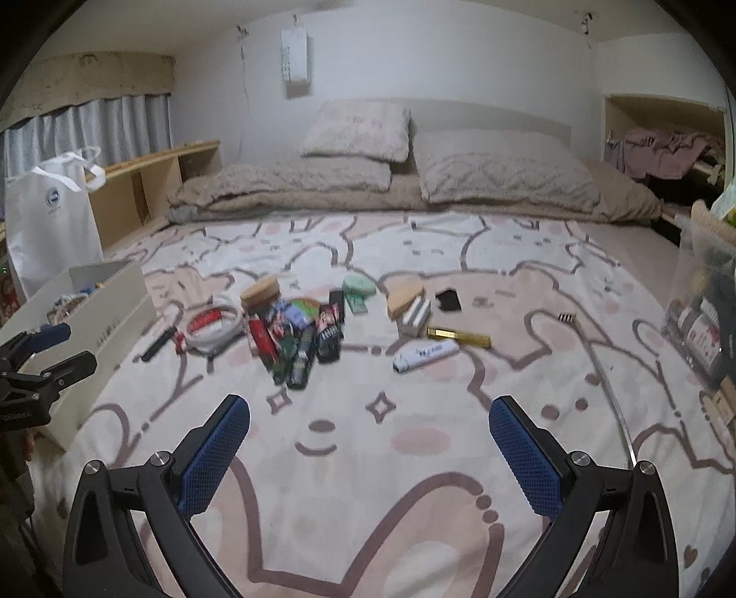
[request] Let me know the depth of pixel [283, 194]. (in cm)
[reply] Seen from the camera, pixel [283, 194] lies at a depth of 82.1 centimeters.
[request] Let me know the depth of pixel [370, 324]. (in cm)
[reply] Seen from the camera, pixel [370, 324] lies at a depth of 36.6 centimeters.
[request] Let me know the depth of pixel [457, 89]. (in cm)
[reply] Seen from the camera, pixel [457, 89] lies at a depth of 89.7 centimeters.
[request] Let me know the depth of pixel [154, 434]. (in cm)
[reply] Seen from the camera, pixel [154, 434] lies at a depth of 21.6 centimeters.
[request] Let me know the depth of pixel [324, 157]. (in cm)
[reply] Seen from the camera, pixel [324, 157] lies at a depth of 89.2 centimeters.
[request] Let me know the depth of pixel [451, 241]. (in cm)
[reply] Seen from the camera, pixel [451, 241] lies at a depth of 58.7 centimeters.
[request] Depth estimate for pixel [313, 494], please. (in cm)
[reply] Pixel [313, 494] appears at a camera distance of 18.3 centimeters.
